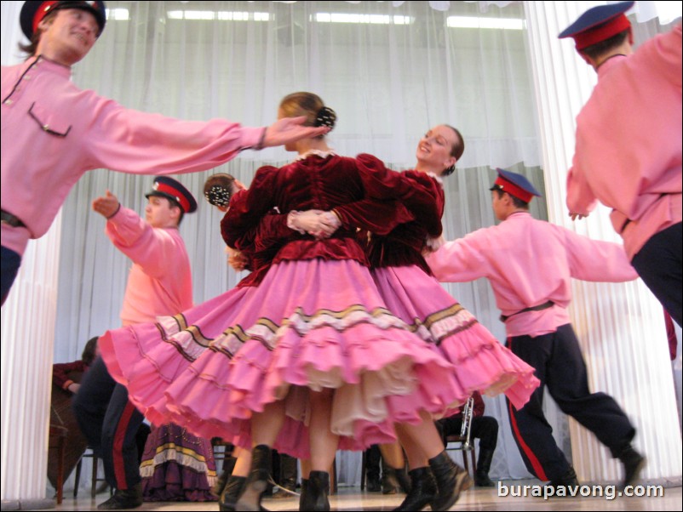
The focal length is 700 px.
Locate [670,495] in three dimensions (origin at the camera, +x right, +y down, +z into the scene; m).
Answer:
(1.27, 0.93, 2.71)

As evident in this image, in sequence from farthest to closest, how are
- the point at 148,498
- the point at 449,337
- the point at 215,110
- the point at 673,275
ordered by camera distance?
the point at 215,110
the point at 148,498
the point at 449,337
the point at 673,275

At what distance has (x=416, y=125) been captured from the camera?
643cm

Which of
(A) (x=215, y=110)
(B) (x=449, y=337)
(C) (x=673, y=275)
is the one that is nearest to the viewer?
(C) (x=673, y=275)

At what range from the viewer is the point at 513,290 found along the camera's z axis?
11.8 ft

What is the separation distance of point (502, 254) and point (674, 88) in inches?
70.0

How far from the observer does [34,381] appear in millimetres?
3193

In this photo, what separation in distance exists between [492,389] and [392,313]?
480mm

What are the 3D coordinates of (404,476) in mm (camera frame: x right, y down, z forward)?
(313, 1104, 3506)

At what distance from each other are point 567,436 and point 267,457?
4276mm

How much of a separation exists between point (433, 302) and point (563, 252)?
1.30 metres

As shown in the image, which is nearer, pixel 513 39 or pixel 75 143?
pixel 75 143

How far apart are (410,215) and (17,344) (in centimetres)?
181

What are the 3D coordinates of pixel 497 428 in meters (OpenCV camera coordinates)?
(1.22, 1.34, 5.46)

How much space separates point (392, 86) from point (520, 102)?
1.21 meters

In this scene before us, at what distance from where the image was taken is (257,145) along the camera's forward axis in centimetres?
209

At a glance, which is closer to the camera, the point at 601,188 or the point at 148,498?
the point at 601,188

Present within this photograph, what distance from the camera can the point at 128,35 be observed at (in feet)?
21.1

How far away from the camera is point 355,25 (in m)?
6.62

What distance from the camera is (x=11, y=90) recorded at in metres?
2.03

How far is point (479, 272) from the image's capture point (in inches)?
148

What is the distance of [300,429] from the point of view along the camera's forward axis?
2.69 meters

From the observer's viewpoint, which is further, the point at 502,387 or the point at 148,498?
the point at 148,498
